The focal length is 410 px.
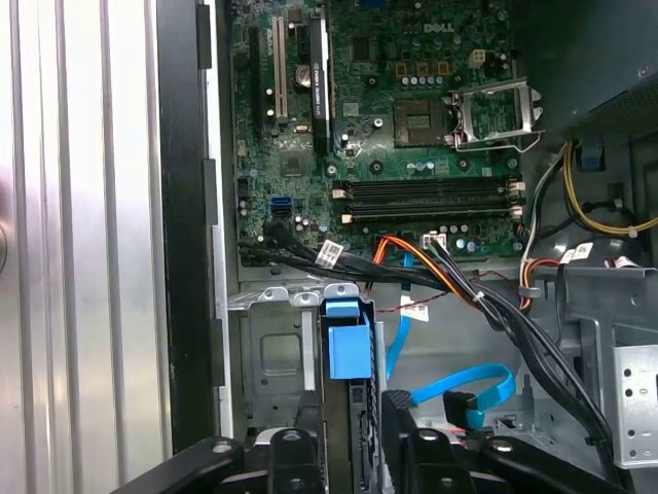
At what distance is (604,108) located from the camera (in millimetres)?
265

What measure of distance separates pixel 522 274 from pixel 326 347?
0.682ft

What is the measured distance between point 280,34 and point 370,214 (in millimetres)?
171

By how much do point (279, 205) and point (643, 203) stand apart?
1.047ft

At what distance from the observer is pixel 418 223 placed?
34.0 centimetres

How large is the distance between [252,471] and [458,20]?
38.6 centimetres

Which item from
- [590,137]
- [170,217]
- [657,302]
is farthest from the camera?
[590,137]

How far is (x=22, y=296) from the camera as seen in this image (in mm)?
358

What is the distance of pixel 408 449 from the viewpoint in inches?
4.41

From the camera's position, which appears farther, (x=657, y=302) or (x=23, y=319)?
(x=23, y=319)

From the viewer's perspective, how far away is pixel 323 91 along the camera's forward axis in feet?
0.918

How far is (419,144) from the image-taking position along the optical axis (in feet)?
1.143

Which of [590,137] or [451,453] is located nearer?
[451,453]

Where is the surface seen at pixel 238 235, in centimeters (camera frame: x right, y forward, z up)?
(-7.4, 34.3, 1.4)

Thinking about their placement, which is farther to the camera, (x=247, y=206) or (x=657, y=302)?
(x=247, y=206)

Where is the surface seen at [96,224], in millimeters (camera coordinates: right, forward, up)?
(-206, 362, 24)

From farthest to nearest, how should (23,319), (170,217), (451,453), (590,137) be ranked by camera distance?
(23,319) > (590,137) > (170,217) > (451,453)

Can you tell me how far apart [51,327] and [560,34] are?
47.8 centimetres

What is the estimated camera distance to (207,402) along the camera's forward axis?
186mm

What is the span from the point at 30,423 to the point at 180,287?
11.41 inches

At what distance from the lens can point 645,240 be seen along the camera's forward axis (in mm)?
348

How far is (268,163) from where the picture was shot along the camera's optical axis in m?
0.347

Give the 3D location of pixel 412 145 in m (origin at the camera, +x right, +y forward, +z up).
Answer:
(0.074, 0.349, 0.091)
